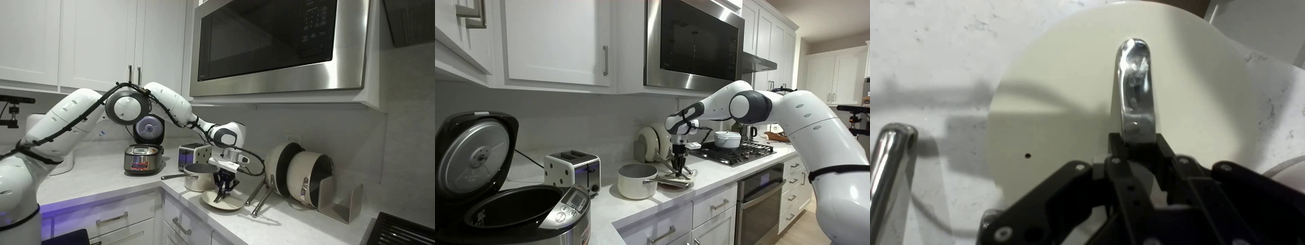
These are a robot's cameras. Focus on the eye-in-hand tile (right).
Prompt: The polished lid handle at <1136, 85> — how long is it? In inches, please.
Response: Best guess, 2.5 in.

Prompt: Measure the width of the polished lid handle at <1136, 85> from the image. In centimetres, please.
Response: About 2.0 cm, judging by the image.

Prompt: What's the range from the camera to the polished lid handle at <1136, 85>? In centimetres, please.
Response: Roughly 15.3 cm from the viewpoint.

